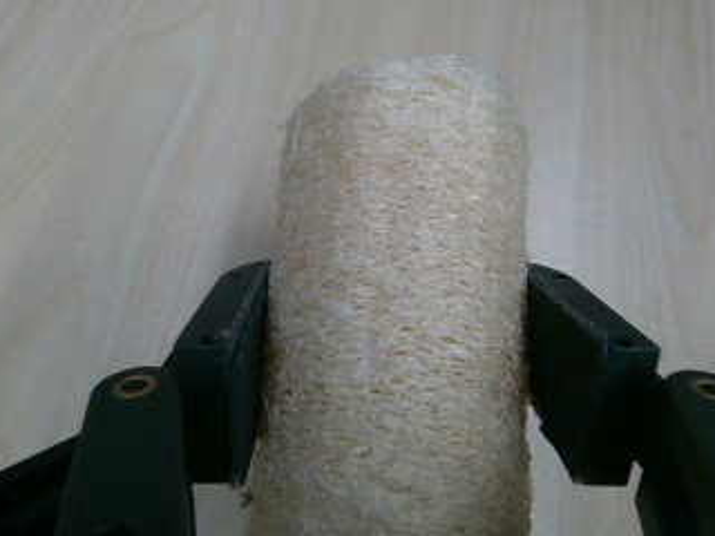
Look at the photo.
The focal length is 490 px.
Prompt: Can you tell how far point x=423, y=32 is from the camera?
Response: 6.5 inches

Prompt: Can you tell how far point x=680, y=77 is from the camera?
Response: 6.6 inches

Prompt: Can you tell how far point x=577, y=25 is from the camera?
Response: 6.8 inches

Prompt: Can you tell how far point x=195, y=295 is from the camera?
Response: 5.0 inches

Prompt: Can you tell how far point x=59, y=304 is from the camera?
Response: 4.8 inches

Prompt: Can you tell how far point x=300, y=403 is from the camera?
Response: 2.4 inches

